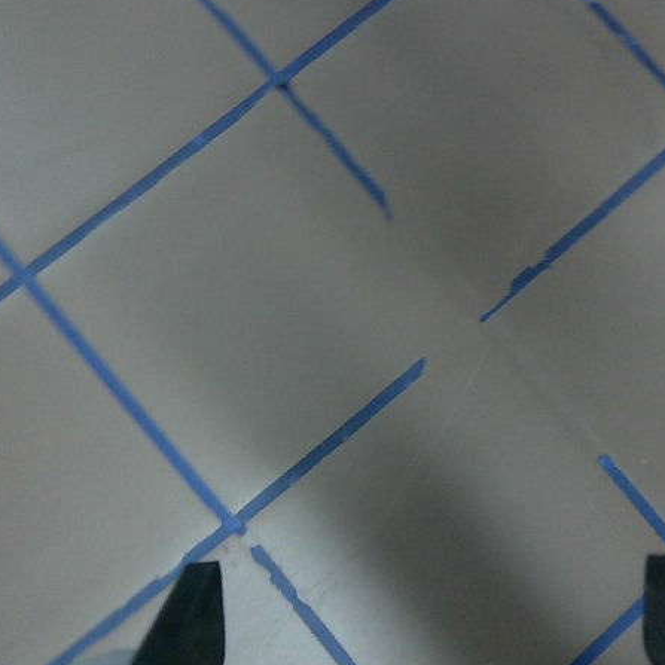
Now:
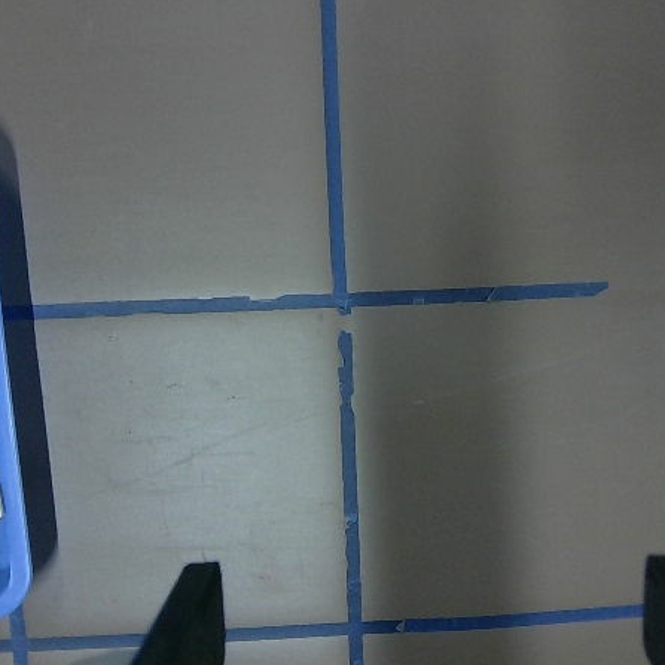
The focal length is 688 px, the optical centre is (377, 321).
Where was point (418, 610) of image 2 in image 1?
out of view
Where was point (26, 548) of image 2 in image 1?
out of view
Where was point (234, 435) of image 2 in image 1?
hidden
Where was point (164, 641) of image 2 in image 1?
on the gripper
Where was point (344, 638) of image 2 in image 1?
out of view
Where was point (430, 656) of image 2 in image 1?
out of view
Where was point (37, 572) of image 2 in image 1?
out of view
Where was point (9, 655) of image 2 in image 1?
out of view
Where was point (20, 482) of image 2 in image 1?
out of view
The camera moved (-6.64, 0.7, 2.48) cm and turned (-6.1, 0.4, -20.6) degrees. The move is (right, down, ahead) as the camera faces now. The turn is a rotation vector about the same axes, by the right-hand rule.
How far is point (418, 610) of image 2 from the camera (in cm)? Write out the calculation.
Same point in image 1: out of view, so can't triangulate
Depth ~ 50.2 cm
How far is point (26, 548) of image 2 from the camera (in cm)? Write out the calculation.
Same point in image 1: out of view, so can't triangulate
Depth ~ 45.8 cm
